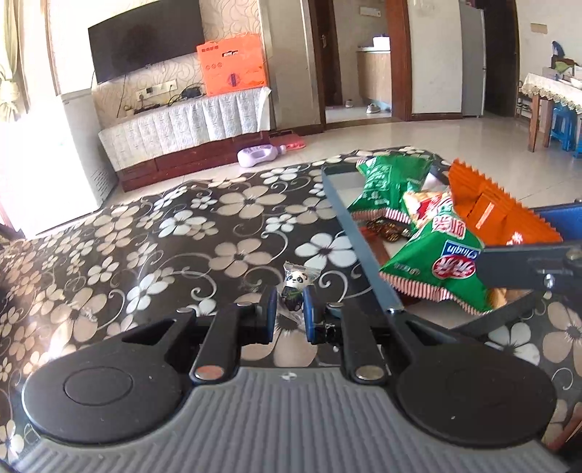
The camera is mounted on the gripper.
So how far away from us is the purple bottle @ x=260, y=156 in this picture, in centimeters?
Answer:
Approximately 172.8 centimeters.
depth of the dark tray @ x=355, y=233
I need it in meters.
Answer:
Approximately 0.276 meters.
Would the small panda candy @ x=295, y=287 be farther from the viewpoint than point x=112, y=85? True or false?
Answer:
False.
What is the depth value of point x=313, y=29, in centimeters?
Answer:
Approximately 176.3 centimeters.
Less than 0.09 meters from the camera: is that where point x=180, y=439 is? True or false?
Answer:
True.
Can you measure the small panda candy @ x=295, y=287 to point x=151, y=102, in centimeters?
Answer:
Approximately 222.2 centimeters.
